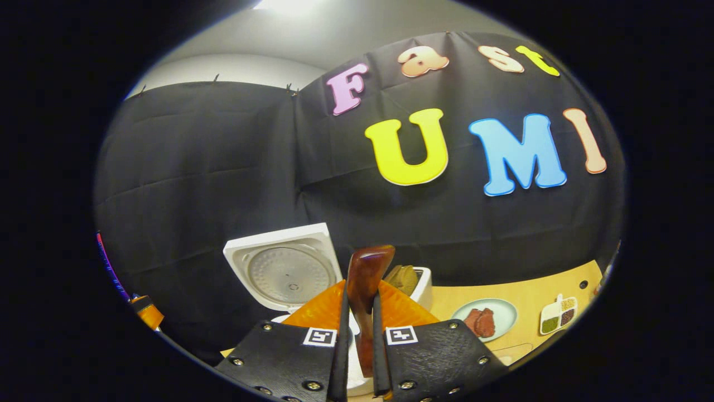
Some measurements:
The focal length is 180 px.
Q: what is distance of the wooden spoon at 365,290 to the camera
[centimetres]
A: ~10.0 centimetres
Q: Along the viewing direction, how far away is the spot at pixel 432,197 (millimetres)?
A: ~608 millimetres
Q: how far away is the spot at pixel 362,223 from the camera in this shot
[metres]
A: ~0.783 metres
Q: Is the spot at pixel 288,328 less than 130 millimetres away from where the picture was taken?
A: yes
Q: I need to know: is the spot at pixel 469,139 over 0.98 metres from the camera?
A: no
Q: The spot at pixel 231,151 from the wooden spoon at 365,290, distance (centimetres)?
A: ~111.0 centimetres
